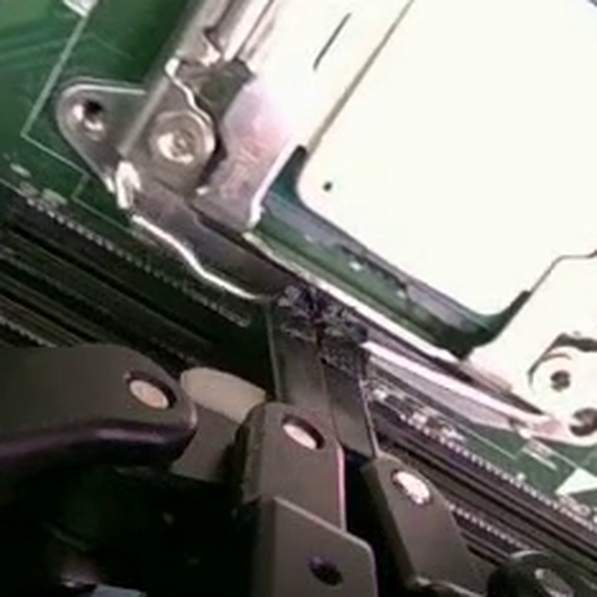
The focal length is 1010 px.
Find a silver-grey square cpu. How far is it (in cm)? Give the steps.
Location: (514, 98)
Edges: (403, 271), (590, 4)
Apparent span = sqrt((590 - 403)^2 + (271 - 4)^2) = 326 px
Real span: about 4.2 cm
Depth = focal length * real span / apparent span = 1010 * 4.2 / 326 = 13.0 cm
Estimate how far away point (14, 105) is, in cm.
14.4
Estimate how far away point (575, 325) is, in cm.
15.3
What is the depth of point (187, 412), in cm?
11.2
